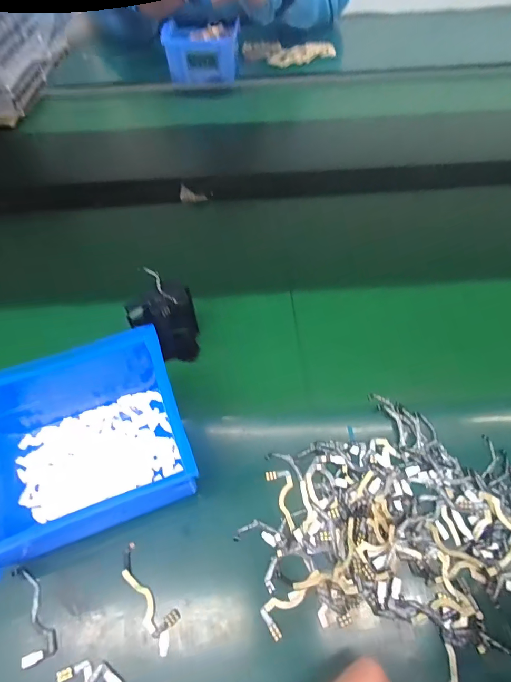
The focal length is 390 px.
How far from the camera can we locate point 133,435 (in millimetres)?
287

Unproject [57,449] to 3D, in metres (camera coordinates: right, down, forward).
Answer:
(-0.145, 0.079, 0.284)

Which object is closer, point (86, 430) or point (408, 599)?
point (408, 599)

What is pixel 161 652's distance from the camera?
22.4 centimetres

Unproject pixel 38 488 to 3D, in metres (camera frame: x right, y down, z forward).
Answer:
(-0.151, 0.103, 0.270)

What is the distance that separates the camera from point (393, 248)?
0.530 meters

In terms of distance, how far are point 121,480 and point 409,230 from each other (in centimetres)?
46.5

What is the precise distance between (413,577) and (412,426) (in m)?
0.097

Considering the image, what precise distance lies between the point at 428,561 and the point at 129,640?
18.8 centimetres

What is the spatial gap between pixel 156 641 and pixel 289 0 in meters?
0.954

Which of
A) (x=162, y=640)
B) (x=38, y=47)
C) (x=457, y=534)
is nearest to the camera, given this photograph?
(x=162, y=640)

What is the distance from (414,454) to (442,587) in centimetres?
8.1

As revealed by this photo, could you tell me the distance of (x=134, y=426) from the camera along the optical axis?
291 millimetres

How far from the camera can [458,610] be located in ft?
0.760

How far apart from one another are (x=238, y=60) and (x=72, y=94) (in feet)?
1.009

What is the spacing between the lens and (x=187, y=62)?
0.641 meters

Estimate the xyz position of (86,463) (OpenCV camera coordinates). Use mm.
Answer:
(-121, 88, 278)

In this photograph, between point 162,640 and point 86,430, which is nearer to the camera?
point 162,640

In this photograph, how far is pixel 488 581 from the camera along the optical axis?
0.238 meters

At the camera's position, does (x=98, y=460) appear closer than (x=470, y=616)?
No

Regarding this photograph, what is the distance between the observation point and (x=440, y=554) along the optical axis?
0.247 meters

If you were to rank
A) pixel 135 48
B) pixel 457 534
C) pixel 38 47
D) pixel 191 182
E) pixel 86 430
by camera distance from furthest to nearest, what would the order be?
pixel 135 48 → pixel 38 47 → pixel 191 182 → pixel 86 430 → pixel 457 534

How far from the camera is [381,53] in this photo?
102.2 centimetres
